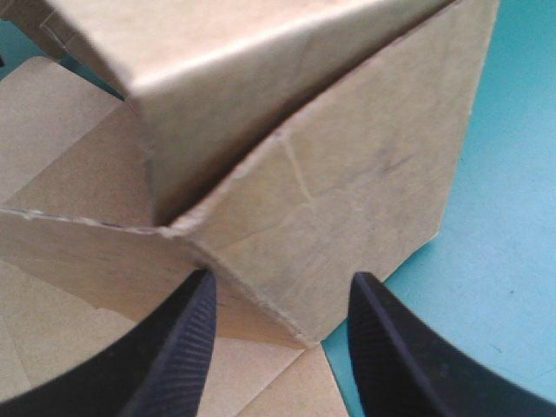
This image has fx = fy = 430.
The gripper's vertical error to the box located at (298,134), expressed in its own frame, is 4.8 centimetres up.
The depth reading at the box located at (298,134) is 10.9 centimetres.
